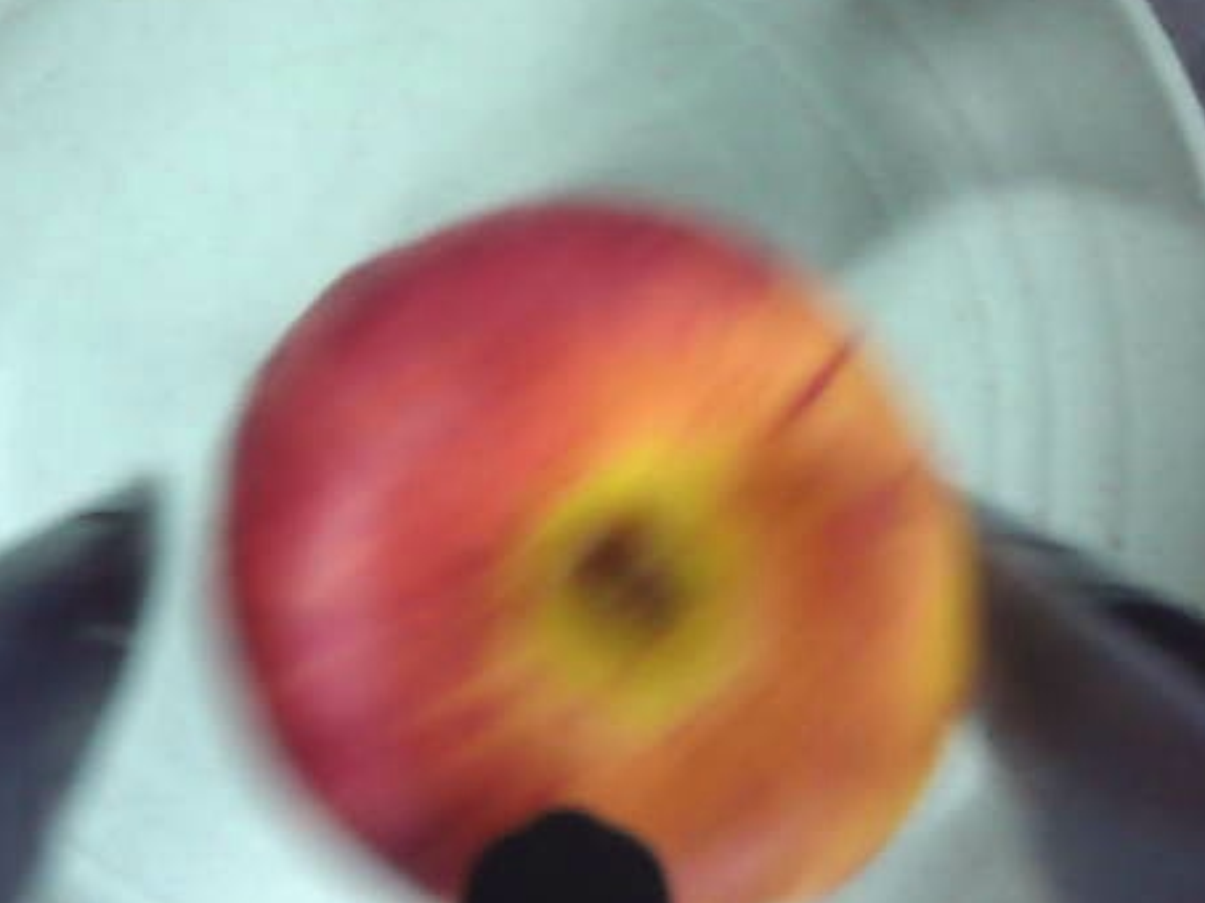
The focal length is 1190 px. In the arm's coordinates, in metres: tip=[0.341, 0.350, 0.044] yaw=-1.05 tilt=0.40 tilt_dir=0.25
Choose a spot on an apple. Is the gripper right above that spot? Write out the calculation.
Apple: pixel (598, 537)
Where the gripper would land: (545, 506)
Offset right in the image ≈ -0.001 m
Offset up in the image ≈ 0.005 m (measured parallel to the ground, though from here the point appears below the landing spot)
Image right, in the arm's axes = (cos(yaw), sin(yaw)) = (cos(-1.05), sin(-1.05)) = (0.498, -0.867)
Image up, in the arm's axes = (-sin(yaw), cos(yaw)) = (0.867, 0.498)
Move = offset right × image right + offset up × image up = -0.001 × (0.498, -0.867) + 0.005 × (0.867, 0.498) = (0.004, 0.003) m
Goal = tip + move = (0.341, 0.350) + (0.004, 0.003) = (0.345, 0.353) m
Length of the move = √(0.004² + 0.003²) = 0.005 m
Lined up (within 0.02 m)? 0.005 < 0.02, so yes
